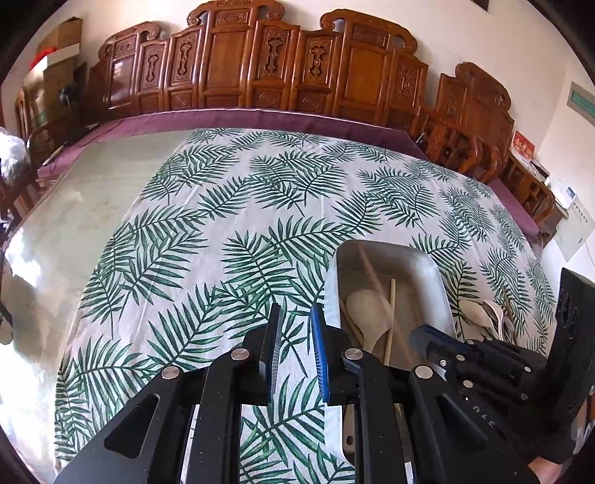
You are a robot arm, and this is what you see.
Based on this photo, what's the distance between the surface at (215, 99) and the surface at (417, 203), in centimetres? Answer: about 109.8 centimetres
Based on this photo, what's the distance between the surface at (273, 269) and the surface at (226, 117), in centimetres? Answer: about 89.2 centimetres
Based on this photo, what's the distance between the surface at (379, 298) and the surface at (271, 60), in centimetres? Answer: about 117.0 centimetres
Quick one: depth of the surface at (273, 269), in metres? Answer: about 0.254 metres
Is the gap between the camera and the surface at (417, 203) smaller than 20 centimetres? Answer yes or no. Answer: no
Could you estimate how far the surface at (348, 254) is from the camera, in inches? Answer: about 9.1 inches
